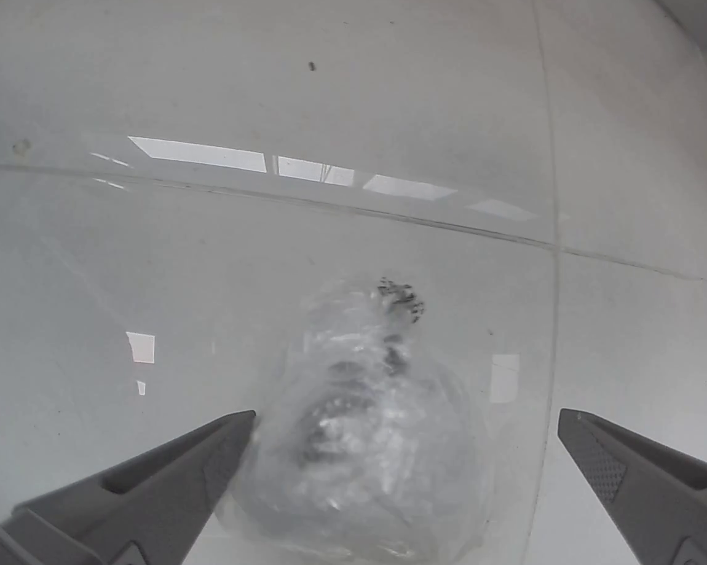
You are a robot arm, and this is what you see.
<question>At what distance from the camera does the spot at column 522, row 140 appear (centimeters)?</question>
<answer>14.8 centimeters.</answer>
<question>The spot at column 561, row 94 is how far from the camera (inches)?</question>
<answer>6.2 inches.</answer>
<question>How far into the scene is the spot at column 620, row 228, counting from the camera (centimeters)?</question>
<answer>16.6 centimeters.</answer>
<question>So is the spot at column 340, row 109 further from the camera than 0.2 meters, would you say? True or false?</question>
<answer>False.</answer>
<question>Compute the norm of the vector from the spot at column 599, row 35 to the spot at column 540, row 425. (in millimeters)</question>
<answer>317 millimeters.</answer>
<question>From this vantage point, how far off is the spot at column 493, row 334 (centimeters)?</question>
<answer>13.9 centimeters.</answer>
